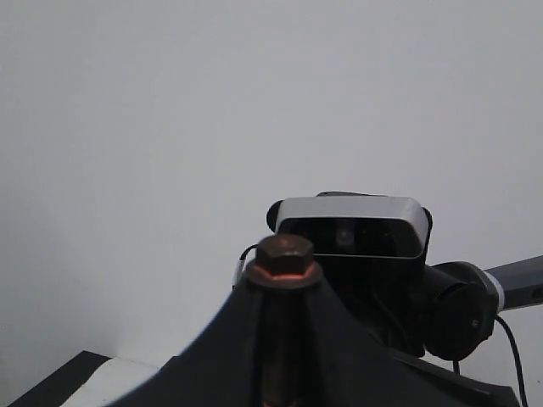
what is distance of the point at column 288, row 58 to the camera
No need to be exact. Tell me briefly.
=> Roughly 606mm from the viewpoint.
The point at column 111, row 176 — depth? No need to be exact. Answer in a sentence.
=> It's about 724mm away.
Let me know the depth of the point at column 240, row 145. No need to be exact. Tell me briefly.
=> About 659mm.
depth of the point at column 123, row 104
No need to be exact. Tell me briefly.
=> 685mm, roughly.
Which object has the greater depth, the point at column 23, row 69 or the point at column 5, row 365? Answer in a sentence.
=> The point at column 5, row 365 is the farther one.
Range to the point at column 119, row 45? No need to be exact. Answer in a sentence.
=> Its depth is about 660mm.
